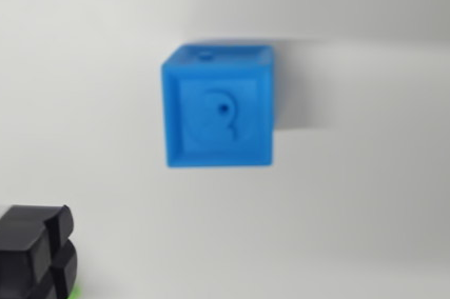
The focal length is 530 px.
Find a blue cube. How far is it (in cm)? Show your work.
Position in the image: (217, 86)
Edges: (164, 105), (273, 105)
Span in the image = 273 - 164 = 109 px
Physical span ~ 5.3 cm
Depth = focal length * physical span / span in the image = 530 * 5.3 / 109 = 25.8 cm
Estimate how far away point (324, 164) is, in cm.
32.1
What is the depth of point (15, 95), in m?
0.307
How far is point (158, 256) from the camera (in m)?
0.333
